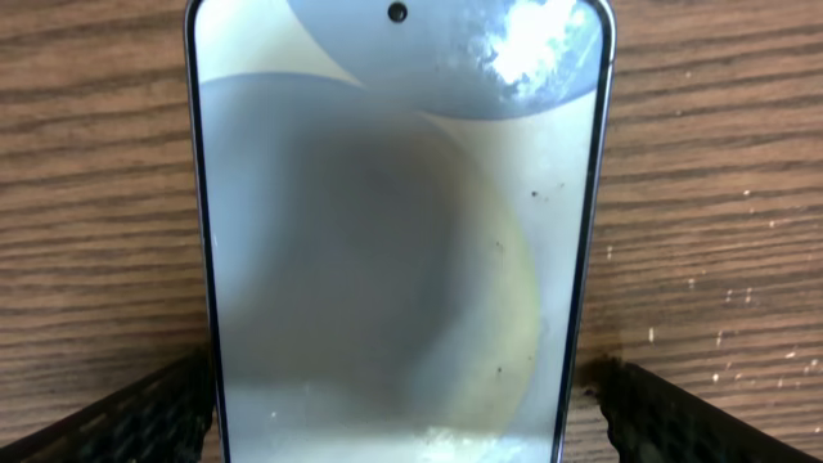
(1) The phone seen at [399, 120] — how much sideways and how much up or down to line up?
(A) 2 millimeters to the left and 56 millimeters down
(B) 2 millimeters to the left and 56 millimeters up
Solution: (B) 2 millimeters to the left and 56 millimeters up
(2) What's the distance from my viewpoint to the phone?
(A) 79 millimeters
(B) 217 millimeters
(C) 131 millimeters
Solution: (A) 79 millimeters
